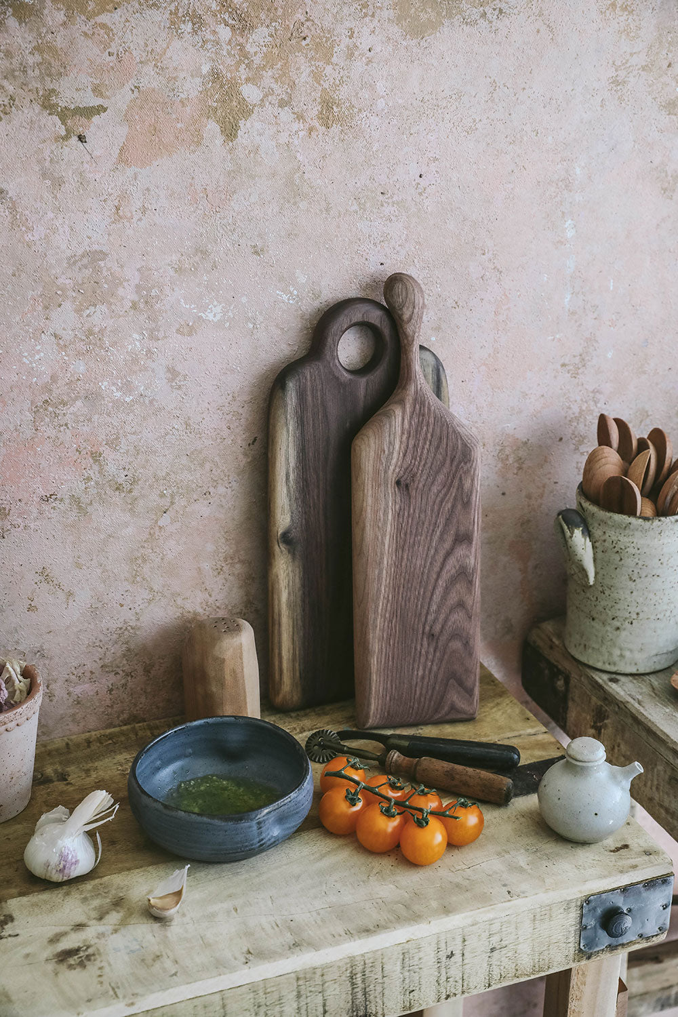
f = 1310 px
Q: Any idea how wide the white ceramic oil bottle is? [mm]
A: I'd estimate 82 millimetres.
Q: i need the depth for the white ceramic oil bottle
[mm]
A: It's roughly 1076 millimetres from the lens.
